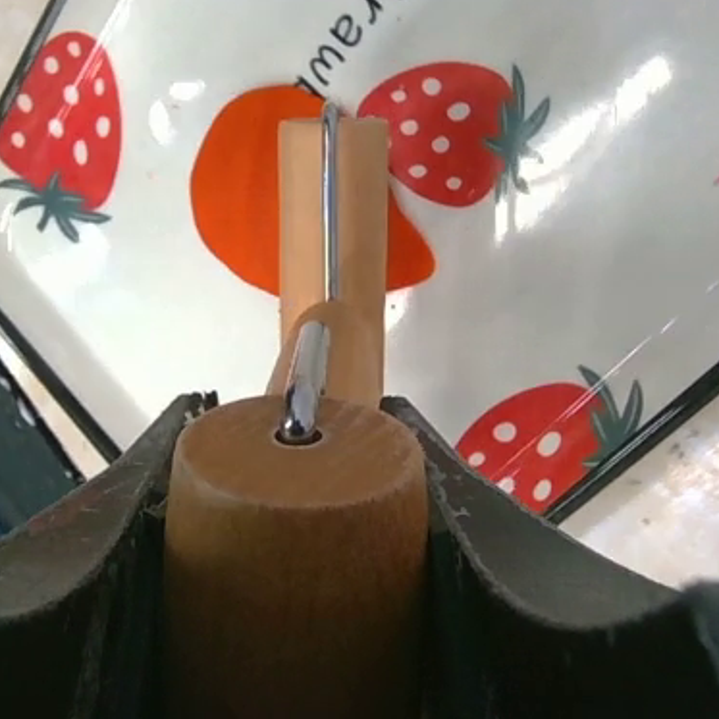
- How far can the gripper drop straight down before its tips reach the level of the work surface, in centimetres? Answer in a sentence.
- The tool tip's height over the work surface is 14.6cm.
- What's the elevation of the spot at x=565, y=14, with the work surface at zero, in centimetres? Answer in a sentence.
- Measured up from the work surface, the spot at x=565, y=14 is at 0.0cm.
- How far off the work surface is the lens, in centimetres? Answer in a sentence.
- The lens's height over the work surface is 27.1cm.
